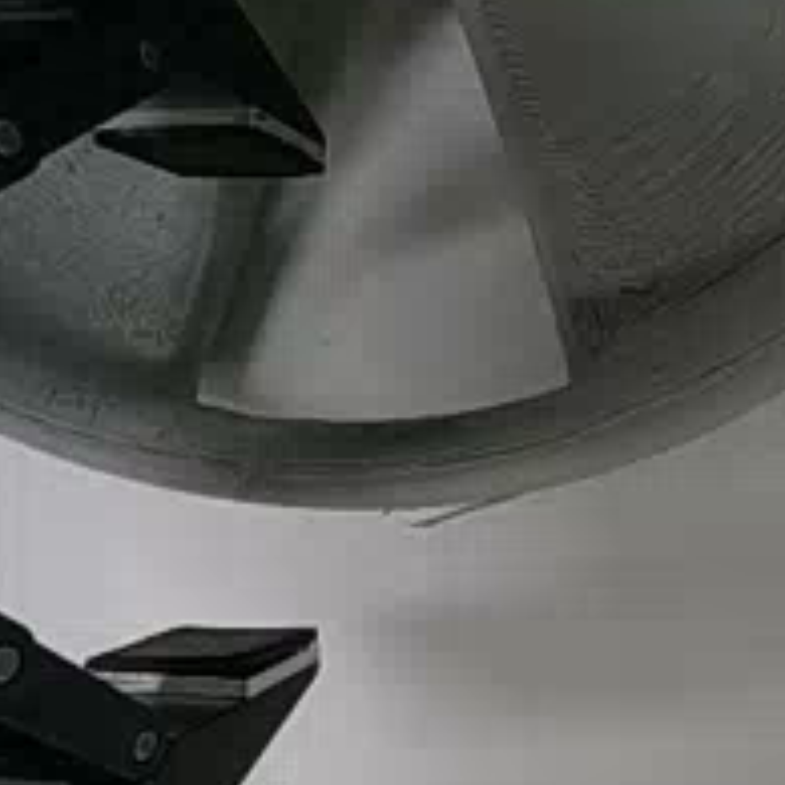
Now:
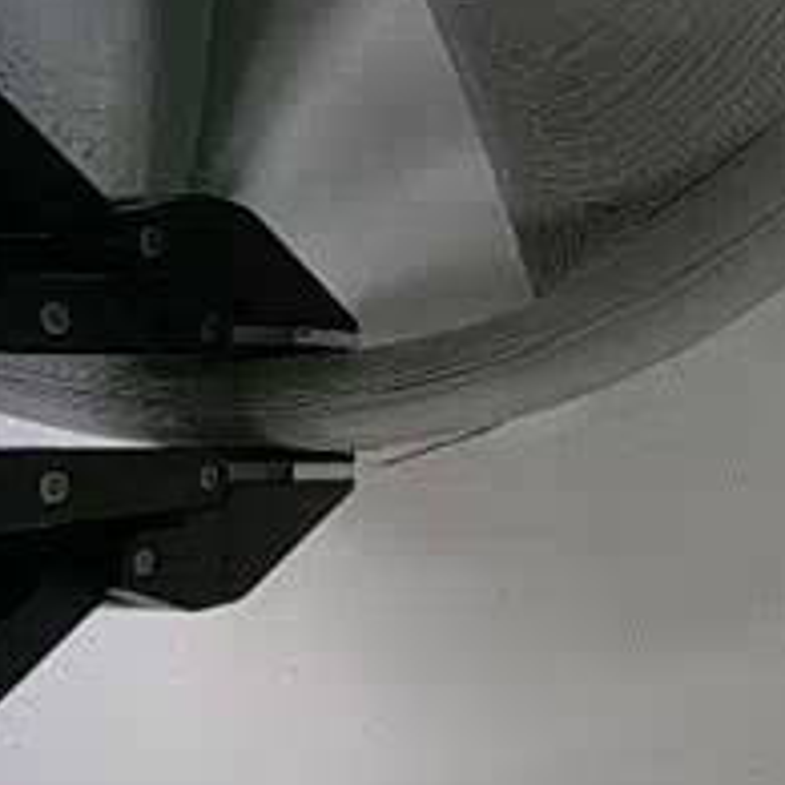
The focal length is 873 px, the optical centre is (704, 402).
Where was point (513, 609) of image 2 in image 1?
[532, 673]
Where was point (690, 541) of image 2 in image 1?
[704, 613]
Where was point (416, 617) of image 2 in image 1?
[439, 678]
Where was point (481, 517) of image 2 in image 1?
[504, 583]
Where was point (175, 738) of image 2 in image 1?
hidden
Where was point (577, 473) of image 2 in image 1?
[598, 544]
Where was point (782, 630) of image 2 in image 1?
out of view
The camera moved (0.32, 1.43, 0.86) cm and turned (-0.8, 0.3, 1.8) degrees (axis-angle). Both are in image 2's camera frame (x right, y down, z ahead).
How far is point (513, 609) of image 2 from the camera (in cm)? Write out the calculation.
Same point in image 1: (532, 673)
Lens distortion: small
Without the rotation = (532, 673) rotated by (0.8, -0.3, -1.8) degrees = (536, 665)
Disparity in y = 665 - 609 = 56 px
Pixels from centre = 665 - 402 = 263 px
Depth = (focal length · move down - pixels from centre · move ahead) / disparity = (873 · 1.43 - 263 · 0.86) / 56 = (1248.39 - 226.18) / 56 = 1022.21 / 56 = 18.3 cm
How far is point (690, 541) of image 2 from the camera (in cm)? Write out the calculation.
Same point in image 1: (704, 613)
Lens distortion: small
Without the rotation = (704, 613) rotated by (0.8, -0.3, -1.8) degrees = (706, 600)
Disparity in y = 600 - 541 = 59 px
Pixels from centre = 600 - 402 = 198 px
Depth = (focal length · move down - pixels from centre · move ahead) / disparity = (873 · 1.43 - 198 · 0.86) / 59 = (1248.39 - 170.28) / 59 = 1078.11 / 59 = 18.3 cm
